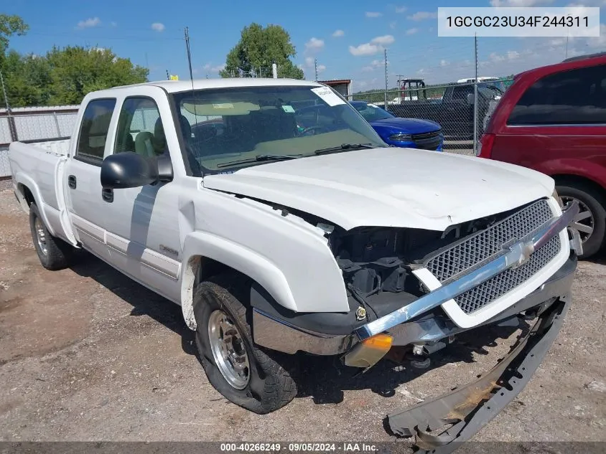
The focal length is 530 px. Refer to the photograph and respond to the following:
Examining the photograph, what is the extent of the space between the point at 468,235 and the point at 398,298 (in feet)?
1.74

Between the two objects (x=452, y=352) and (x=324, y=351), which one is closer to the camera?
(x=324, y=351)

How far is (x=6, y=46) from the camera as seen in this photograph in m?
42.8

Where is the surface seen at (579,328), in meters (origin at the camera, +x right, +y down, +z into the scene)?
(2.06, 0.76, 3.94)

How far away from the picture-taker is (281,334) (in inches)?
105

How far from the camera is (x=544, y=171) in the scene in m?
5.12

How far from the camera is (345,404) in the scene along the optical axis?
324 cm

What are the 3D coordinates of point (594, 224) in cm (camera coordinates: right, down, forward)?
(277, -3, 502)

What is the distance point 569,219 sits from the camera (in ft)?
10.6

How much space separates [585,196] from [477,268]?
296 cm

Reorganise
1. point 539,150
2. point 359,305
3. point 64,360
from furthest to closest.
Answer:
1. point 539,150
2. point 64,360
3. point 359,305

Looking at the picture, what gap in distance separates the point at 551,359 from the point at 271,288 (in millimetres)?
2129

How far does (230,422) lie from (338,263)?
1292mm

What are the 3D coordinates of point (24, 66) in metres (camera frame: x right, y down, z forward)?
(-24.82, -14.31, 46.98)

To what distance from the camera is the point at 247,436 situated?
300 centimetres

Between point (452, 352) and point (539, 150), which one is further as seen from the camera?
point (539, 150)

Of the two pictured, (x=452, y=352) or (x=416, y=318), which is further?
(x=452, y=352)

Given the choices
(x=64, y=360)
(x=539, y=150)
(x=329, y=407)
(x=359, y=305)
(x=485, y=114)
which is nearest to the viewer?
(x=359, y=305)

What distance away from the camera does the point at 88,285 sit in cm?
577

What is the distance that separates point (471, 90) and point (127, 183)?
13.0 meters

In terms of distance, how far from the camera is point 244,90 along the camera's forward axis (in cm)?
399

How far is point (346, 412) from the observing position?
3.15m

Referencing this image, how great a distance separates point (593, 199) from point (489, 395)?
2882 mm
